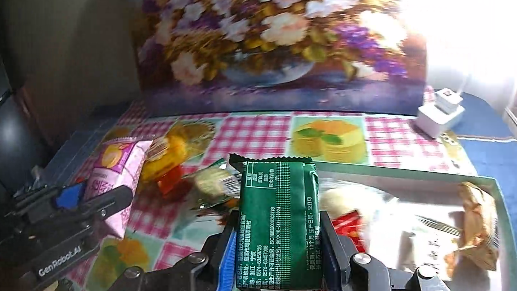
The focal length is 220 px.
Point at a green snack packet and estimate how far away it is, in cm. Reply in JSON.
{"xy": [279, 223], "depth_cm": 10.5}
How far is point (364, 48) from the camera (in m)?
0.308
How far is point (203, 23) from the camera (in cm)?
34.0
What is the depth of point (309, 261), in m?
0.094
